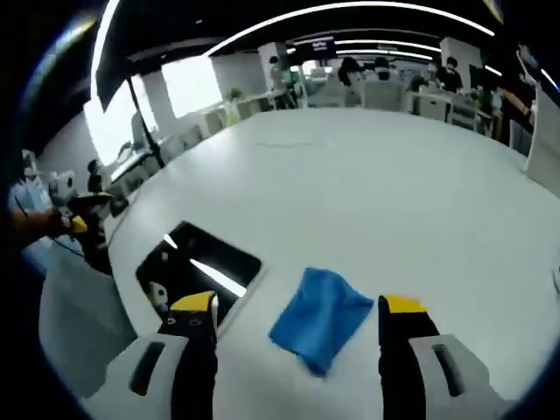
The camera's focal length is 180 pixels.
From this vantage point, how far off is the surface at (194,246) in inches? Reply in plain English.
Its depth is about 10.8 inches.
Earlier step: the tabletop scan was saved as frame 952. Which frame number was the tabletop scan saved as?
Frame 952
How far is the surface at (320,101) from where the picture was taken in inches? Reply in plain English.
Around 78.0 inches.
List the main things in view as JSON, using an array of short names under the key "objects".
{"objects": ["white table", "blue cloth", "dark glossy flat device", "gripper fingers with yellow tips", "people", "desks", "ceiling lights", "windows"]}
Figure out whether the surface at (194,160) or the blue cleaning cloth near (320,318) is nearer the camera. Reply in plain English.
The blue cleaning cloth near (320,318), by the look of it.
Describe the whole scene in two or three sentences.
A wide, fisheye view shows a large white table with a dark, glossy, flat device and a small piece of blue fabric on it. Two gripper fingers with yellow tips reach in from the bottom edge. Behind the table is a bright office with people, desks and long ceiling lights.
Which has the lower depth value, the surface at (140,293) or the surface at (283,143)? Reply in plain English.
The surface at (140,293) is in front.
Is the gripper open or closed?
The gripper is open.
